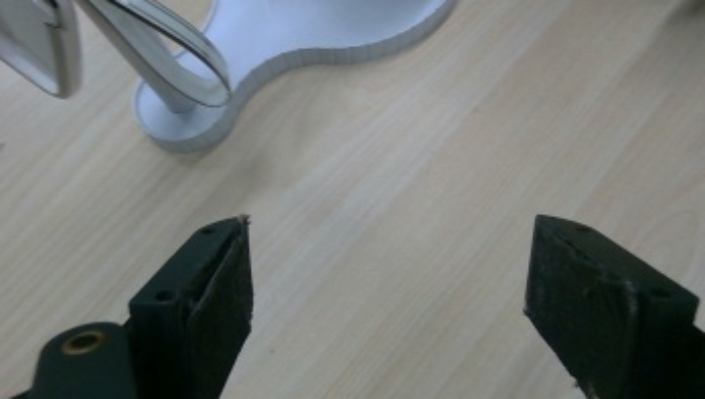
Figure out whether the point at (233,140) or the point at (1,35) is nearer the camera.
A: the point at (233,140)
B: the point at (1,35)
B: the point at (1,35)
depth of the point at (171,144)
A: 45.5 centimeters
B: 81.8 centimeters
C: 14.1 centimeters
D: 25.3 centimeters
D: 25.3 centimeters
Distance of the point at (266,92) from the lens?
A: 27.2 centimeters
B: 101.9 centimeters
C: 52.7 centimeters
D: 197.0 centimeters
A: 27.2 centimeters
From the camera, how far is the point at (487,385)?
A: 12.9 centimeters
B: 21.0 centimeters
B: 21.0 centimeters
